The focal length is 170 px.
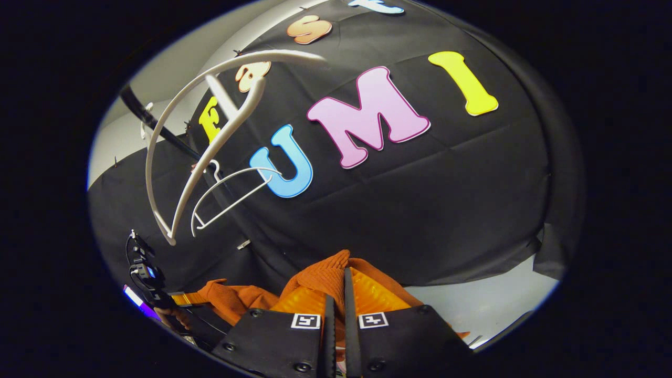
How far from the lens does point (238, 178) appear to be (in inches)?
32.32

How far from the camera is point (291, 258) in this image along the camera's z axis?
93.4 cm

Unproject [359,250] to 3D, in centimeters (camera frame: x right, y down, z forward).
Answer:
(10.1, 29.8, 73.2)

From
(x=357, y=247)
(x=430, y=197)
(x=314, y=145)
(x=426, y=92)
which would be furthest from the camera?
(x=357, y=247)

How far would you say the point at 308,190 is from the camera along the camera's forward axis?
676mm

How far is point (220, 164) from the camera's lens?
812 millimetres

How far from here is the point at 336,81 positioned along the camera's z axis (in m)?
0.451

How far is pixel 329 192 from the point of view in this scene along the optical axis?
2.128 ft

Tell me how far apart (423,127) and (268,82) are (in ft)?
2.124

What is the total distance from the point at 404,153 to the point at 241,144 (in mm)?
736

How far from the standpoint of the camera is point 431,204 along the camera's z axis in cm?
52.7

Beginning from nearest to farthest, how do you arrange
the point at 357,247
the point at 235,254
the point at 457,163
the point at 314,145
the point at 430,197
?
the point at 457,163 < the point at 430,197 < the point at 314,145 < the point at 357,247 < the point at 235,254

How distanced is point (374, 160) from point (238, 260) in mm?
1005

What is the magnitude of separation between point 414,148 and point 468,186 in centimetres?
24.8

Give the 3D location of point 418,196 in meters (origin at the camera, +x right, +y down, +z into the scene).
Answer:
(0.279, 0.012, 0.533)

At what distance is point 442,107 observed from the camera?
1.209 ft

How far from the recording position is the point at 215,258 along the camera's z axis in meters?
0.786

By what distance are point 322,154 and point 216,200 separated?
0.837m

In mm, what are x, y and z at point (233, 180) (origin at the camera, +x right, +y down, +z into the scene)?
(-609, -84, 846)

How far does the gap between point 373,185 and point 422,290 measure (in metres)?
0.912

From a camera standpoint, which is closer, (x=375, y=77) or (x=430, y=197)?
(x=375, y=77)

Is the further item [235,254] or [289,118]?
[235,254]

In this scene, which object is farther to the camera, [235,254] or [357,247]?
[235,254]
